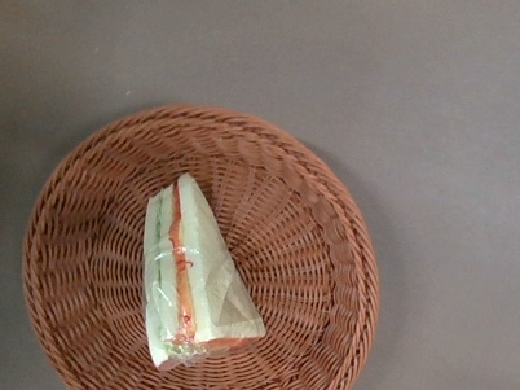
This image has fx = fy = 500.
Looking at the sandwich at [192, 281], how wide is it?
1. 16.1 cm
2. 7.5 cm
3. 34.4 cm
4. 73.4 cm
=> 2.
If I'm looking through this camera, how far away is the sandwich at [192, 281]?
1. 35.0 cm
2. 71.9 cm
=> 1.
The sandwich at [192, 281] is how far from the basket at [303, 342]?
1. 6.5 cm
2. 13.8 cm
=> 2.
